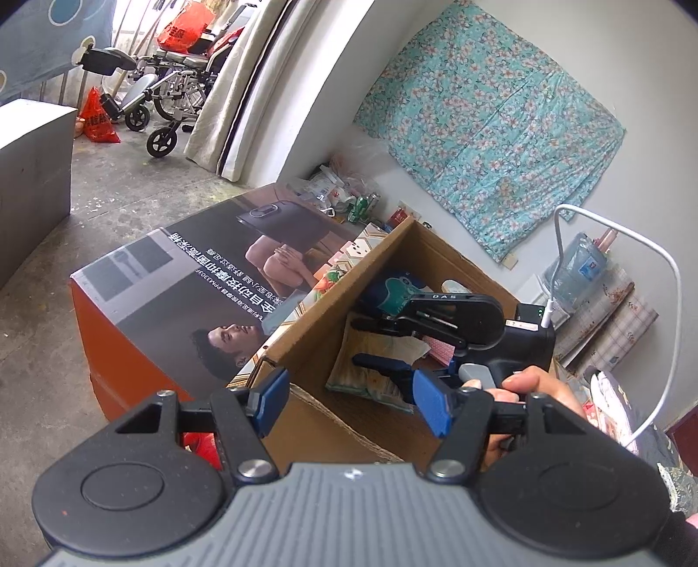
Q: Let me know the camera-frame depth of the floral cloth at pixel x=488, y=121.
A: Around 1.49 m
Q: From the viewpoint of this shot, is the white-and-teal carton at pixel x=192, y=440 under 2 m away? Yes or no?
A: This photo doesn't show any white-and-teal carton.
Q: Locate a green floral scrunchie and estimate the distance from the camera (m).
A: I don't see a green floral scrunchie.
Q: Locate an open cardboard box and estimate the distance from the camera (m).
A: x=313, y=322, 0.23 m
